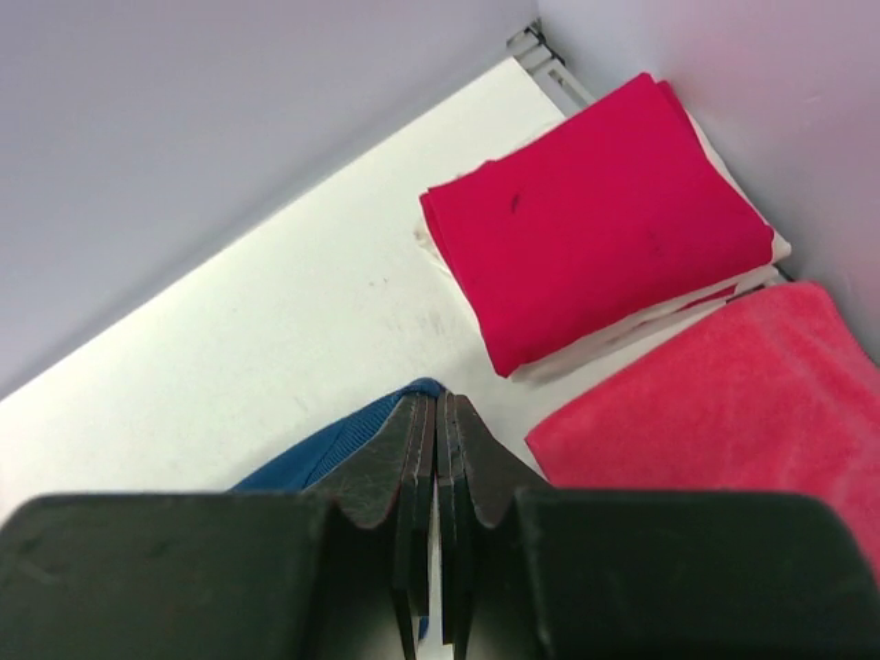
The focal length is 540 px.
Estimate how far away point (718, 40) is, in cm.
39.8
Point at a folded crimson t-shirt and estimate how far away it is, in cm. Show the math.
Pixel: (591, 222)
Edge pixels: (470, 300), (727, 169)
Size in the image = √((727 − 470)² + (300 − 169)²) = 288 px
Physical size ≈ 24.3 cm
Distance from the camera = focal length × physical size / size in the image = 540 × 24.3 / 288 = 45.6 cm
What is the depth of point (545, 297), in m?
0.45
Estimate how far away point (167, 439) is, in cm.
61.0
